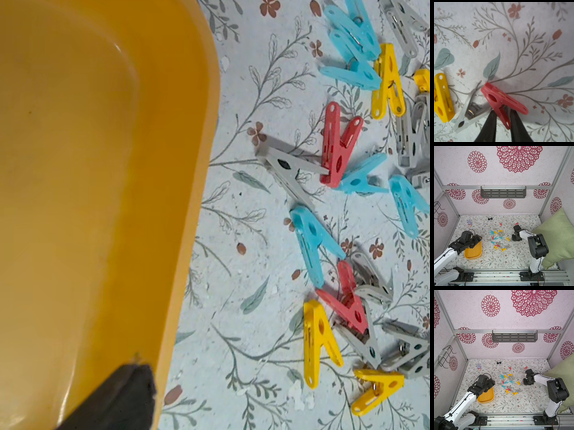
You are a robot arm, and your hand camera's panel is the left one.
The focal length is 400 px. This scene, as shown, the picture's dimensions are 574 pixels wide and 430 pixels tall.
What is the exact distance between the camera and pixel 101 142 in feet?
0.694

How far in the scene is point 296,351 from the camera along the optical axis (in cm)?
29.0

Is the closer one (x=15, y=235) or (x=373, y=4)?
(x=15, y=235)

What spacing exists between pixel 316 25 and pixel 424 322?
0.900 ft

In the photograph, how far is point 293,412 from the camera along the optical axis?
0.968 ft

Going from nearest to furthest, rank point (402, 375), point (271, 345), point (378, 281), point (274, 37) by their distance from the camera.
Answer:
point (274, 37) < point (271, 345) < point (378, 281) < point (402, 375)

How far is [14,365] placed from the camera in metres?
0.209

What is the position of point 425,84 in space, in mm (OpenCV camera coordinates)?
(184, -108, 309)

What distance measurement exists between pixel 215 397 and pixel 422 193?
233mm

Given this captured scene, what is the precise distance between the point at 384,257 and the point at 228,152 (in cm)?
17.1

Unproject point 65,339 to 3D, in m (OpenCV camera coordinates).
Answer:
(-0.065, 0.052, 0.216)

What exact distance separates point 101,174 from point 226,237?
0.080m

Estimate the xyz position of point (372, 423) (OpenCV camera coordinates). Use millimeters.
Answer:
(134, 164, 338)

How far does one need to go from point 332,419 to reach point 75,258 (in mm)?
225

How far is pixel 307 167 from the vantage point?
0.263 m

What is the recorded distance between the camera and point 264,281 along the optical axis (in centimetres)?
27.0

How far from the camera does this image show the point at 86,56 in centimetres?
20.3

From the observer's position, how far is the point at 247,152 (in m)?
0.252

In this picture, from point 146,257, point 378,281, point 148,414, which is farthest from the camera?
point 378,281

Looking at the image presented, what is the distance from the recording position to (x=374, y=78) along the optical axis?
0.915 feet

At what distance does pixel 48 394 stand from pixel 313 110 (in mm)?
209

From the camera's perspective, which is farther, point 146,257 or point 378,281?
point 378,281

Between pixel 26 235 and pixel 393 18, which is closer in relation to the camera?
pixel 26 235
